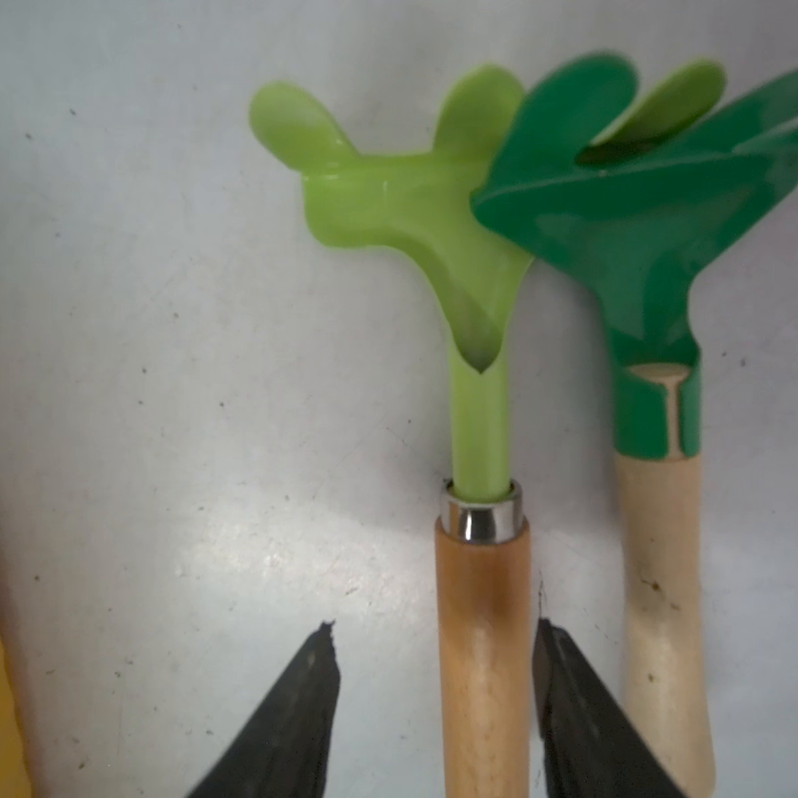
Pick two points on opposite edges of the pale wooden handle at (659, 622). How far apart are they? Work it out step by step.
Real span ≈ 1.7 cm
Edges: (626, 624), (700, 621)
Span in the image = sqrt((700 - 626)^2 + (624 - 621)^2) = 74 px
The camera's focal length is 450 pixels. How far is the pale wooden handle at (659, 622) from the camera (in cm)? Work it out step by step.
Depth = focal length * real span / span in the image = 450 * 1.7 / 74 = 10.3 cm
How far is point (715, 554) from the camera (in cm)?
12.0
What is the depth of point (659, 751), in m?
0.109
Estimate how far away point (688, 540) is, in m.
0.100
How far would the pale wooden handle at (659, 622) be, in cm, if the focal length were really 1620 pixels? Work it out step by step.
Depth = focal length * real span / span in the image = 1620 * 1.7 / 74 = 37.2 cm
